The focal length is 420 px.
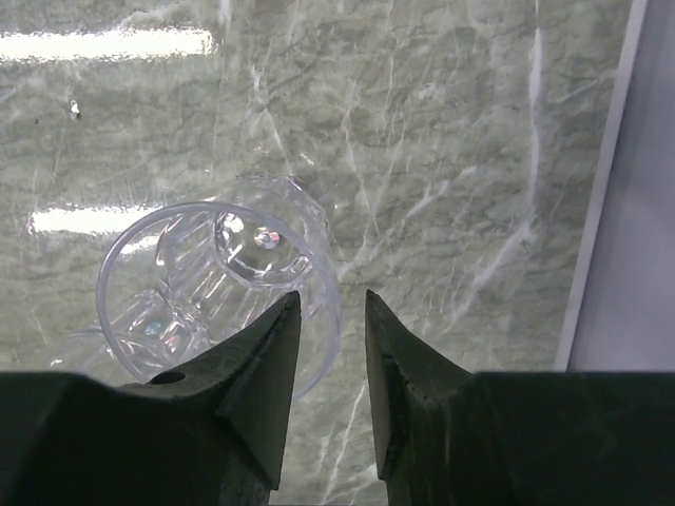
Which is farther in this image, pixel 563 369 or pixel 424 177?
pixel 563 369

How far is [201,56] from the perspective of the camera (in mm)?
191

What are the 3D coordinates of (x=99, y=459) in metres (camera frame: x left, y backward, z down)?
(0.023, -0.038, 0.019)

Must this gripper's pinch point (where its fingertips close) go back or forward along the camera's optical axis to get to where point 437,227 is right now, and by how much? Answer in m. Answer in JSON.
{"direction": "forward", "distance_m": 0.072}

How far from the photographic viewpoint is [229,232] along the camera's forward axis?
0.724 feet

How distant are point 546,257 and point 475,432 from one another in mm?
217

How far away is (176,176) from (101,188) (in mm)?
41

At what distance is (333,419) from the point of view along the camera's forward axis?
10.73 inches

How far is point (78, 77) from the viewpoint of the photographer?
19.5cm

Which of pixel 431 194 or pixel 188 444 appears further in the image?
pixel 431 194

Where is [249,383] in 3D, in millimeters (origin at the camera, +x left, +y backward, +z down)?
(18, -77, 25)

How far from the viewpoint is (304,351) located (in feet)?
0.815

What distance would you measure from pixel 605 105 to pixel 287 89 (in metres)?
0.153

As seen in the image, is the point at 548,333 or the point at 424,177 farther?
the point at 548,333

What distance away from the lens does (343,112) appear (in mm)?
200

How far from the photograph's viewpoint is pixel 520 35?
0.186 metres

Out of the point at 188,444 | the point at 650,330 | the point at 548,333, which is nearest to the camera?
the point at 188,444

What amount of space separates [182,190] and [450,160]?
0.454 feet

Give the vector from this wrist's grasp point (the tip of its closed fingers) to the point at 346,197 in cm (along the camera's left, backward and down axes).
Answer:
(-0.6, -6.7, -4.6)

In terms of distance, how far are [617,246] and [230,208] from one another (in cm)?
20.9

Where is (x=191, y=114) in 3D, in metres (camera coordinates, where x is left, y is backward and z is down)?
(0.075, -0.201, -0.067)

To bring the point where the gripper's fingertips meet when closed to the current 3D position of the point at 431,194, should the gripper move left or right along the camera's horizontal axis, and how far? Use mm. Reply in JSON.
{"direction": "right", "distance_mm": 50}

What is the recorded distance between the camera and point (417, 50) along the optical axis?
0.621 ft

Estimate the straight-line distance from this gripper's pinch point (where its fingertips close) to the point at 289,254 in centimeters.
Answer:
8.1

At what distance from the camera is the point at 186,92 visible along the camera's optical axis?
197 mm

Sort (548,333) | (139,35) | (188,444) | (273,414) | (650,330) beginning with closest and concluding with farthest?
(188,444) < (273,414) < (139,35) < (650,330) < (548,333)

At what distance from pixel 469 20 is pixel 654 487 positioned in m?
0.199
